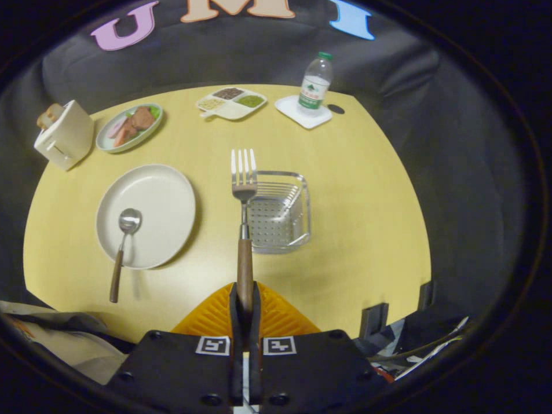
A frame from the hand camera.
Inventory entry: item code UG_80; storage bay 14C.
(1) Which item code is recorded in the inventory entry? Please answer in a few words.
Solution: Item code UG_80
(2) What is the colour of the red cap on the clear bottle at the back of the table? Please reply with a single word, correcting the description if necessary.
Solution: Green
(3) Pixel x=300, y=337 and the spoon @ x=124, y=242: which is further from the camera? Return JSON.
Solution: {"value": "spoon @ x=124, y=242"}
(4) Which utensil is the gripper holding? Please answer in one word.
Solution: Fork
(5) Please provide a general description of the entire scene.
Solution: A robotic or hand-held gripper extends over a pale yellow table that is set with tableware and food items, including a round plate, an oval dish of food, a sectioned dish and a bottle. A white toaster with bread stands at the left, and a rack or basket sits near the centre. Dark fabric surrounds the table, and colourful letters are visible along the top of the view.
